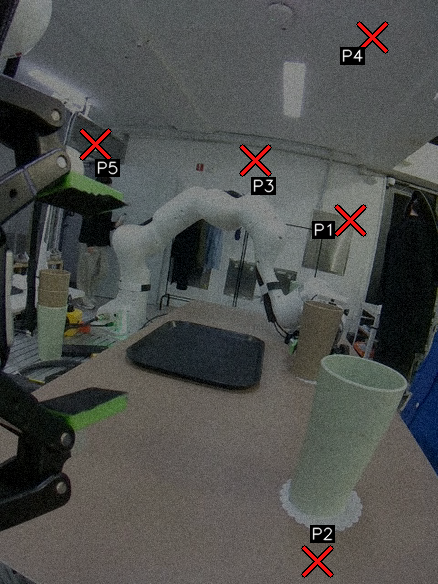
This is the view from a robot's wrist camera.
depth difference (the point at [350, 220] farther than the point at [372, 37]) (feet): 9.0
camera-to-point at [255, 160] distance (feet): 14.0
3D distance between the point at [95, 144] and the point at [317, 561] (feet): 16.9
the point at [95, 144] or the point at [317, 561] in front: point at [317, 561]
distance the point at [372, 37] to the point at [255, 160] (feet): 9.4
